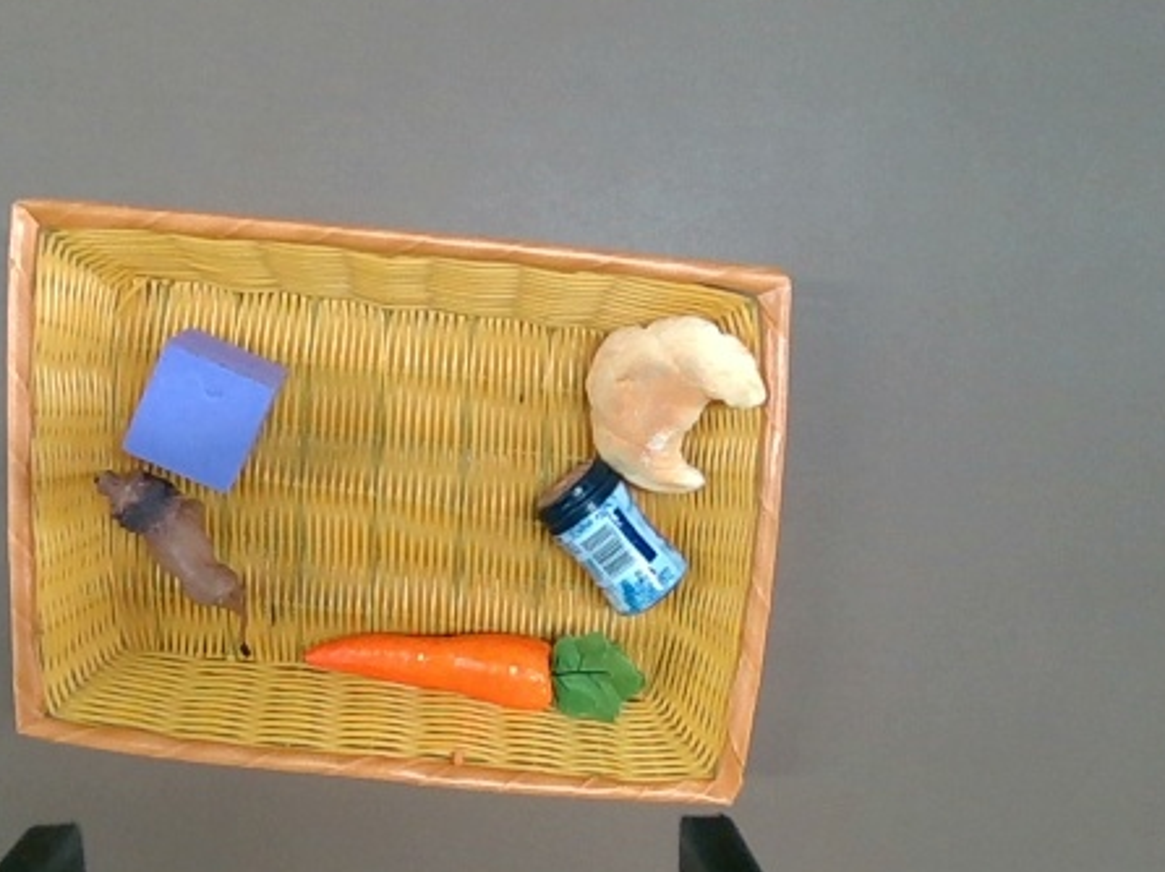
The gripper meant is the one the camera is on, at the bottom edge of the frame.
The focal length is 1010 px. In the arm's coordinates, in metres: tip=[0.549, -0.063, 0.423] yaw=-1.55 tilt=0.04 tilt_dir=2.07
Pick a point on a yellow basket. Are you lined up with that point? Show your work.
Yellow basket: pixel (437, 356)
Going straight down, the gripper lands at: (452, 472)
Error right in the image: about -0.008 m
Error up in the image: about 0.066 m
Image right, in the arm's axes = (cos(yaw), sin(yaw)) = (cos(-1.55), sin(-1.55)) = (0.021, -1.000)
Image up, in the arm's axes = (-sin(yaw), cos(yaw)) = (1.000, 0.021)
Move = error right * image right + error up * image up = -0.008 * (0.021, -1.000) + 0.066 * (1.000, 0.021) = (0.066, 0.009) m
New position = tip + move = (0.549, -0.063) + (0.066, 0.009) = (0.615, -0.054) m
Length of the move = sqrt(0.066^2 + 0.009^2) = 0.067 m
Lined up (within 0.02 m)? 0.067 >= 0.02, so no
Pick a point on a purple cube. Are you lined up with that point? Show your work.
Purple cube: pixel (205, 403)
Going straight down, the gripper lands at: (452, 472)
Error right in the image: about -0.123 m
Error up in the image: about 0.046 m
Image right, in the arm's axes = (cos(yaw), sin(yaw)) = (cos(-1.55), sin(-1.55)) = (0.021, -1.000)
Image up, in the arm's axes = (-sin(yaw), cos(yaw)) = (1.000, 0.021)
Move = error right * image right + error up * image up = -0.123 * (0.021, -1.000) + 0.046 * (1.000, 0.021) = (0.043, 0.124) m
New position = tip + move = (0.549, -0.063) + (0.043, 0.124) = (0.592, 0.061) m
Length of the move = sqrt(0.043^2 + 0.124^2) = 0.131 m
Lined up (within 0.02 m)? 0.131 >= 0.02, so no
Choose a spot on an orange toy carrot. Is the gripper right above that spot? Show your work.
Orange toy carrot: pixel (489, 669)
Going straight down, the gripper lands at: (452, 472)
Error right in the image: about 0.021 m
Error up in the image: about -0.106 m
Image right, in the arm's axes = (cos(yaw), sin(yaw)) = (cos(-1.55), sin(-1.55)) = (0.021, -1.000)
Image up, in the arm's axes = (-sin(yaw), cos(yaw)) = (1.000, 0.021)
Move = error right * image right + error up * image up = 0.021 * (0.021, -1.000) + (-0.106) * (1.000, 0.021) = (-0.106, -0.023) m
New position = tip + move = (0.549, -0.063) + (-0.106, -0.023) = (0.443, -0.086) m
Length of the move = sqrt((-0.106)^2 + (-0.023)^2) = 0.108 m
Lined up (within 0.02 m)? 0.108 >= 0.02, so no
